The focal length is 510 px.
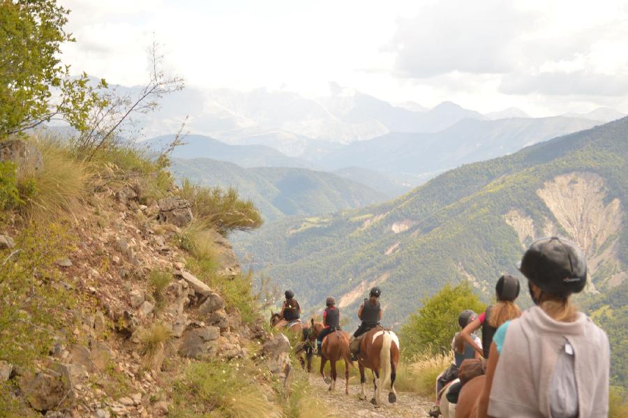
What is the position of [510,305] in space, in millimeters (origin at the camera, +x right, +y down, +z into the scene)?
(2320, 1137, 6031)

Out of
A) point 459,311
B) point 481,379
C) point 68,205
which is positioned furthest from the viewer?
point 459,311

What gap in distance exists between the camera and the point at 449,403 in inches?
276

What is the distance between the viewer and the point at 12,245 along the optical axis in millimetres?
6230

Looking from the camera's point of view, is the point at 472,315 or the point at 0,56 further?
the point at 472,315

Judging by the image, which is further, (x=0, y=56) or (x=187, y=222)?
(x=187, y=222)

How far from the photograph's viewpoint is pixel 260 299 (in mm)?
11148

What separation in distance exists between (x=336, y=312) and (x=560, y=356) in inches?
503

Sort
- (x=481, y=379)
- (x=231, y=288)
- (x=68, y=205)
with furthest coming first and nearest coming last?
(x=231, y=288), (x=68, y=205), (x=481, y=379)

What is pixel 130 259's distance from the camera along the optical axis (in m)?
8.27

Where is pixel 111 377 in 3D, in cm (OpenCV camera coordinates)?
(-240, 200, 607)

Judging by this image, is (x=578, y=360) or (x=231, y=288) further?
(x=231, y=288)

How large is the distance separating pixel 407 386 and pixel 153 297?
991cm

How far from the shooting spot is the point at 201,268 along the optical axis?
32.9ft

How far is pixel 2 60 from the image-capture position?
6551mm

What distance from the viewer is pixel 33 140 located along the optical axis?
28.3ft

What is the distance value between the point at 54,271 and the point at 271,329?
17.8 ft

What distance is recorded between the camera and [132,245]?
28.7 ft

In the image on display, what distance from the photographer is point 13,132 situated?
6902 mm

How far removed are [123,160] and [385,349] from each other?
7.77 m

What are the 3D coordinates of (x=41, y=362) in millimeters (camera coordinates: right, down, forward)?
(-2813, 1585, 5273)

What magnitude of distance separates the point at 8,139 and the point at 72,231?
1.65m

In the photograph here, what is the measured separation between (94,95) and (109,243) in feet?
7.92
